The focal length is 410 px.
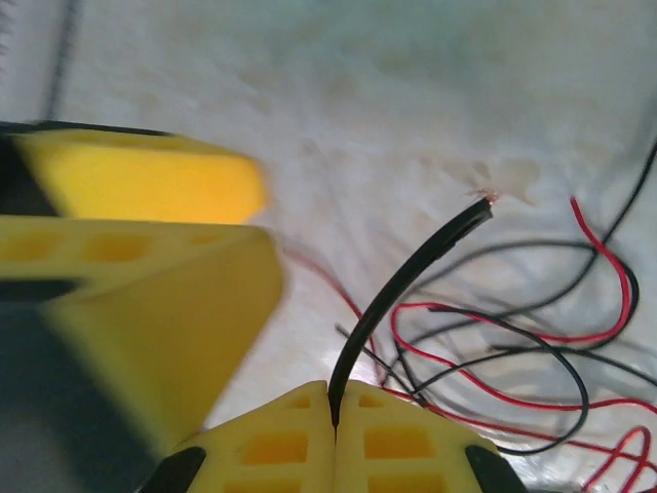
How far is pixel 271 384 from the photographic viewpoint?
1.092ft

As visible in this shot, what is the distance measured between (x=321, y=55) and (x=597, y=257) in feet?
0.781

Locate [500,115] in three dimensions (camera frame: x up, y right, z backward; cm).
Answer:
(8.5, 10.8, -25.2)

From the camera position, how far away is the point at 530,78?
244 mm

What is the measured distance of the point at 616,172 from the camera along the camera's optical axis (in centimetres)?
22.3

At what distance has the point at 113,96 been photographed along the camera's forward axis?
438 mm

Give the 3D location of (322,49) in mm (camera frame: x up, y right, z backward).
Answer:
(157, -5, -313)

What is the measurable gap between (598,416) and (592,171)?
139 millimetres

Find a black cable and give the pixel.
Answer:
(411, 272)

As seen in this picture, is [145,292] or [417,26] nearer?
[145,292]

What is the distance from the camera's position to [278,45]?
333 millimetres

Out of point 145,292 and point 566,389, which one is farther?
point 566,389

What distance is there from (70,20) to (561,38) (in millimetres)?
541

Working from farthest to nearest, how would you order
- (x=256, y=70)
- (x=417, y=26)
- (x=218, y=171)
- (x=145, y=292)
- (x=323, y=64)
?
(x=256, y=70)
(x=323, y=64)
(x=417, y=26)
(x=218, y=171)
(x=145, y=292)

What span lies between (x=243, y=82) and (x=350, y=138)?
0.120 m

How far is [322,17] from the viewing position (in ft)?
1.029

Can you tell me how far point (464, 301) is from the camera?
0.261 meters

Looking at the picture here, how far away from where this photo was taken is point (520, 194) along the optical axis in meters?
0.246
